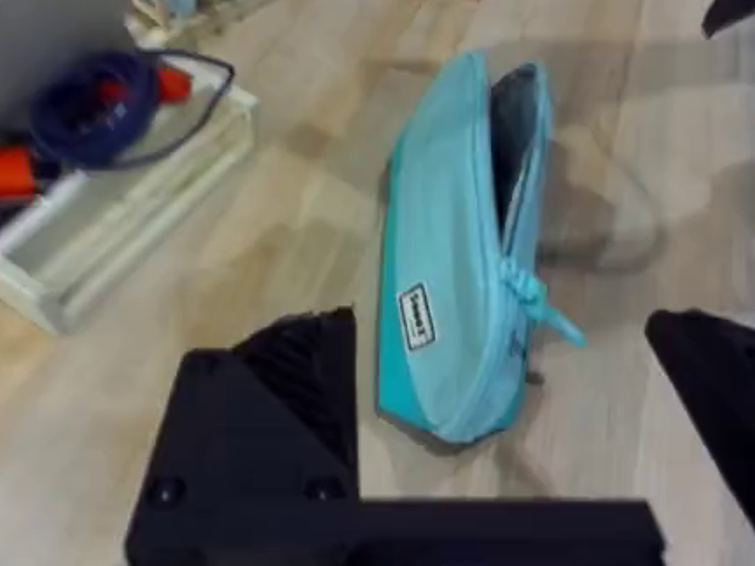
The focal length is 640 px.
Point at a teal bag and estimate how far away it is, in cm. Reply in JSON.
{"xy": [464, 290], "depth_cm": 30.1}
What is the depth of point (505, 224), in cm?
30.6
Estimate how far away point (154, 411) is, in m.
0.334
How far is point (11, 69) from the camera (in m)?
0.352
